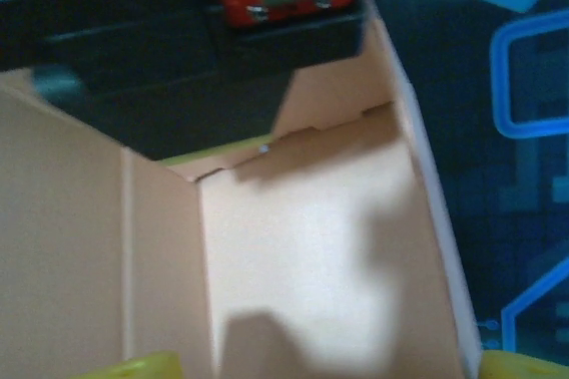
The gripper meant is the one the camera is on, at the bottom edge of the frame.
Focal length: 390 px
the box seen at (105, 273) less than 0.2 metres from the end effector fingertips yes
